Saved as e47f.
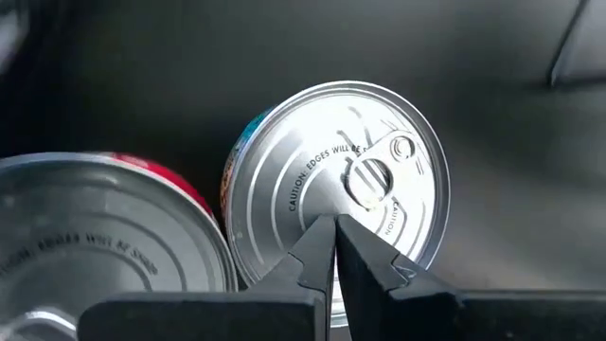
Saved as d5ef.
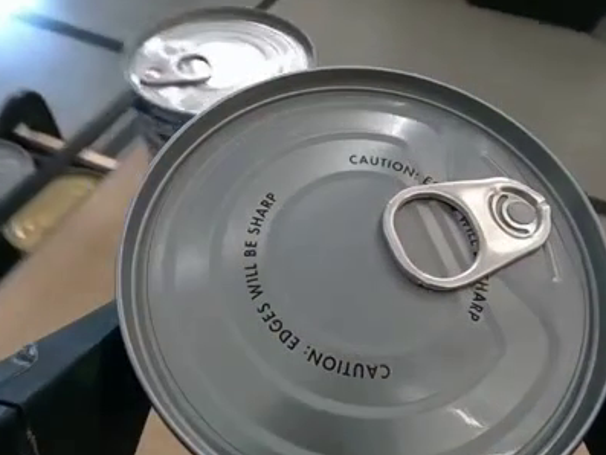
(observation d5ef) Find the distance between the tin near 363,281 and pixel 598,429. Roughly 0.048 m in a straight line.
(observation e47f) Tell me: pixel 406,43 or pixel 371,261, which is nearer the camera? Pixel 371,261, it seems.
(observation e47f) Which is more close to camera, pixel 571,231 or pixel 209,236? Pixel 209,236, I think.
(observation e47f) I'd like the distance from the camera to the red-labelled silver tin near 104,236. That's 0.084 m.
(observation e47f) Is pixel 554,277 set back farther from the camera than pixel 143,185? Yes
